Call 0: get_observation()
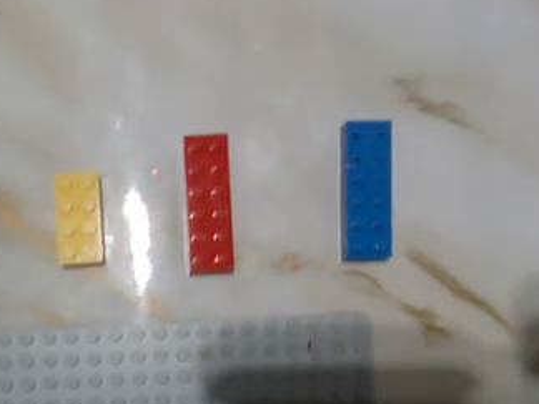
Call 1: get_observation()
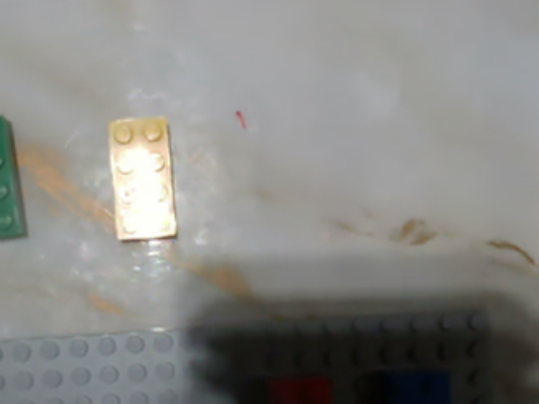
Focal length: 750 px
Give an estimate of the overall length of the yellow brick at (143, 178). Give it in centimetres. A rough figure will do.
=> Approximately 3 cm.
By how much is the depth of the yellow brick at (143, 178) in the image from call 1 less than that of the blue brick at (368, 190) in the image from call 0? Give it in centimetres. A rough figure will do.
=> 6 cm.
